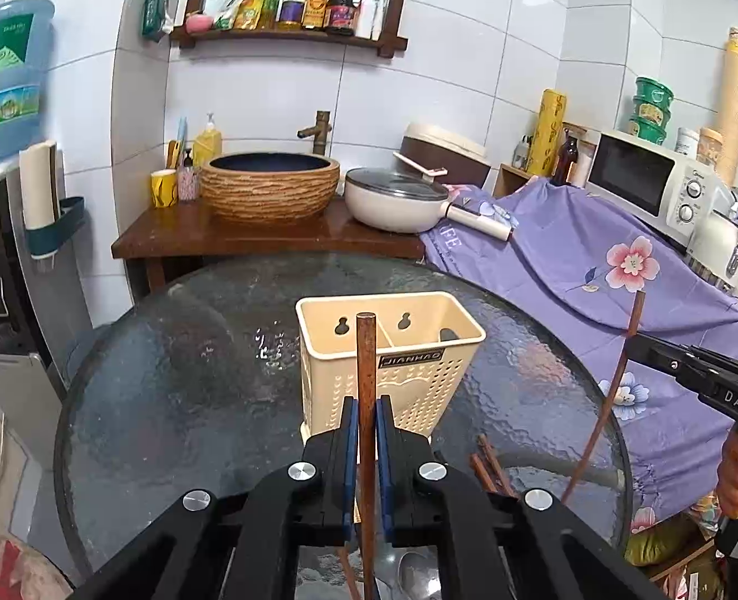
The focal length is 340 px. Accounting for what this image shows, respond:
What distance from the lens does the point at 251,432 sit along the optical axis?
0.327 m

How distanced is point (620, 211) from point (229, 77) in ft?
4.217

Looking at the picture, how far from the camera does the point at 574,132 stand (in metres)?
0.976

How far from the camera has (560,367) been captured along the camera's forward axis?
496 millimetres

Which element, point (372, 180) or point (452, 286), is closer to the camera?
point (452, 286)

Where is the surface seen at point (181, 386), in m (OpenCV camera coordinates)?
(-0.225, 0.102, 0.358)

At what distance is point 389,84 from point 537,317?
35.18 inches

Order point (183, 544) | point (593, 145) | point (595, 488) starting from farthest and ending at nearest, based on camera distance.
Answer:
point (593, 145) → point (595, 488) → point (183, 544)

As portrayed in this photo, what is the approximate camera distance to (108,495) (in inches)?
8.54

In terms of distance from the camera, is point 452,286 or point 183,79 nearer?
point 452,286

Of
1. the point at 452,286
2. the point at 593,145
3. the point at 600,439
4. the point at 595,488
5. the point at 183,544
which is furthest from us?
the point at 593,145

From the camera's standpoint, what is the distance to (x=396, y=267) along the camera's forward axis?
2.346ft

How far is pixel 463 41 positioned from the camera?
95.6 centimetres

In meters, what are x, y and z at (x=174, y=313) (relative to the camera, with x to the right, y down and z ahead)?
(-0.303, 0.018, 0.472)

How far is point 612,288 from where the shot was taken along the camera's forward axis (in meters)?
0.721

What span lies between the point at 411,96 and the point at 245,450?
118.2 cm

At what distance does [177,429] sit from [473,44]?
1.408m

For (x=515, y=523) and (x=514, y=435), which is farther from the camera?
(x=514, y=435)

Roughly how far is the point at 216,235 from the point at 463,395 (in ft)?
2.082

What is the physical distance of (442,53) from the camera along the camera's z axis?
0.977 metres

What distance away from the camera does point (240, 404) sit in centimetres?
35.7

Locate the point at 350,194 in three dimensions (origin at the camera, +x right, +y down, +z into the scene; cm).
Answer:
(-4.8, -27.1, 84.7)

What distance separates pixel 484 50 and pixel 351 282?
3.564 ft
